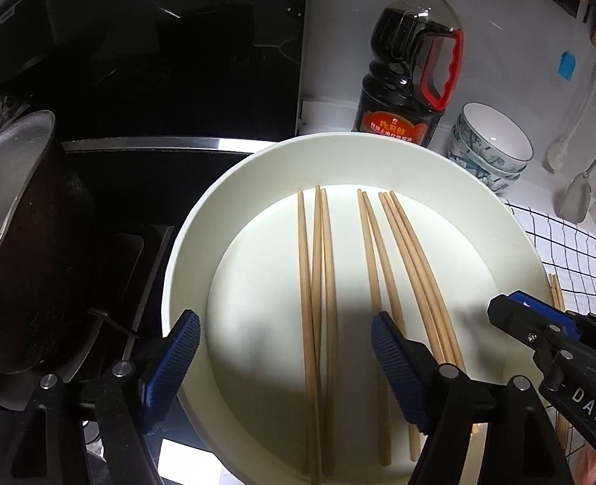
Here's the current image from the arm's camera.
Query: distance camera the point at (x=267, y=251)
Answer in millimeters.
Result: Maybe 221 millimetres.
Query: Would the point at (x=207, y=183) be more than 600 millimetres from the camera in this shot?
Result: nope
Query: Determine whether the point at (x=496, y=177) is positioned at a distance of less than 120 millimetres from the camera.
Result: nope
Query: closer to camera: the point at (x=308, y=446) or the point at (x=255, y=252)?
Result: Going with the point at (x=308, y=446).
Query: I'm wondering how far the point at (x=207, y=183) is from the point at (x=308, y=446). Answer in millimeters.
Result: Around 272 millimetres, point to point.
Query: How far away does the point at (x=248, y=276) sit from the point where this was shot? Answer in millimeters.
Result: Around 208 millimetres.
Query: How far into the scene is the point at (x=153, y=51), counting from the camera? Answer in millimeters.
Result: 228 millimetres or so.
